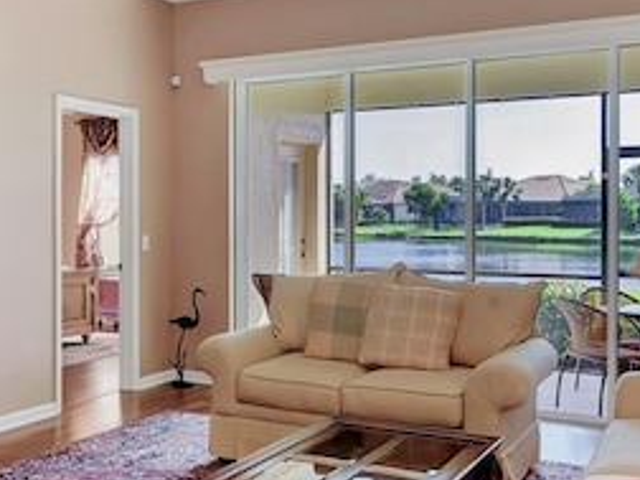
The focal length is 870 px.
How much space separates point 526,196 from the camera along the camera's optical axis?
5848 mm

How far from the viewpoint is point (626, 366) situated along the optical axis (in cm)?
562

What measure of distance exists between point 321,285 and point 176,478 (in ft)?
4.36

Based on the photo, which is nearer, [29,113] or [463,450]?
[463,450]

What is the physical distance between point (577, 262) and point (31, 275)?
11.2 ft

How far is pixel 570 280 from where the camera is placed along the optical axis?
574 centimetres

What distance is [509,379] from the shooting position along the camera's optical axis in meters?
3.94

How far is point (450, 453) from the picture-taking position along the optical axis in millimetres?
3434

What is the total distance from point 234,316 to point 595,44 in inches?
121

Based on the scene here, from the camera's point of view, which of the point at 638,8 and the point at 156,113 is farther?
the point at 156,113

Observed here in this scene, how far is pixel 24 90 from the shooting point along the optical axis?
5224 millimetres

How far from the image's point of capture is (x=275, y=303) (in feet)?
16.2

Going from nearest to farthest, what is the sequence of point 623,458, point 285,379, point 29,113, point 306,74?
point 623,458
point 285,379
point 29,113
point 306,74

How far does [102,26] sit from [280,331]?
8.61 ft

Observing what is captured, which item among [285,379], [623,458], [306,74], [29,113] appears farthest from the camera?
[306,74]

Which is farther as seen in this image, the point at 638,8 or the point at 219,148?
the point at 219,148

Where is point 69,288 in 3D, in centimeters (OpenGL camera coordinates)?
(-248, -48, -837)

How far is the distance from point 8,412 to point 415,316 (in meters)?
2.51

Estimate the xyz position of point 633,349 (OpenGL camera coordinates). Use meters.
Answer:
(1.83, -0.64, -5.58)

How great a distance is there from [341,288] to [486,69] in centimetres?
201

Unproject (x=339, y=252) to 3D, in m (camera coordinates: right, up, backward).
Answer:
(0.11, -0.09, -6.42)

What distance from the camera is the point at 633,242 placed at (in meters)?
5.57

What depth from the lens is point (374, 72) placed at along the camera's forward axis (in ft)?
20.4
